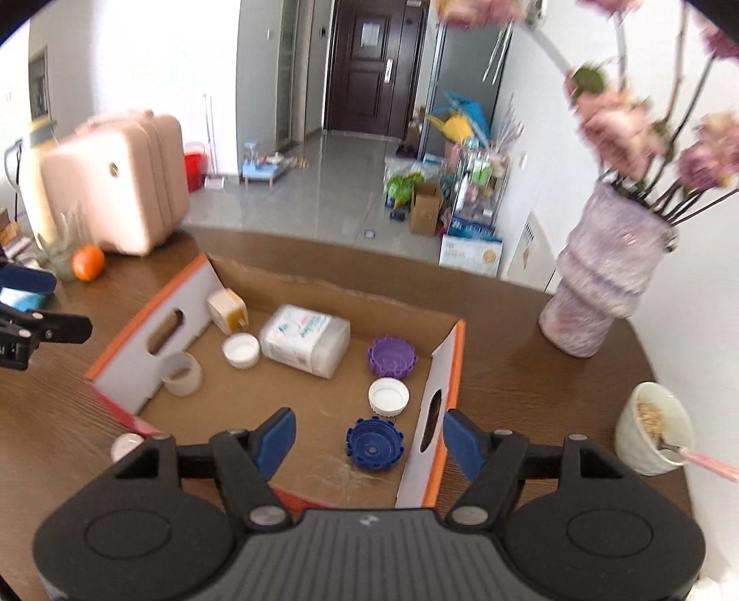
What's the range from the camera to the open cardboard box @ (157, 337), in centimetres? Its depth is about 33.4 cm.
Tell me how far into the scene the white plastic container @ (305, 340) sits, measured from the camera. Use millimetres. I'd say 345 mm.
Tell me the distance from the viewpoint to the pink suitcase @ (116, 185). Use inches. 15.1 in or so.
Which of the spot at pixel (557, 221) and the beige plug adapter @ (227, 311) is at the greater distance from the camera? Farther: the spot at pixel (557, 221)
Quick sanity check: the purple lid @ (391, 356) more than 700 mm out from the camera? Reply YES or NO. NO
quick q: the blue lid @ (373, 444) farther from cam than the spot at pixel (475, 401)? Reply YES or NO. NO
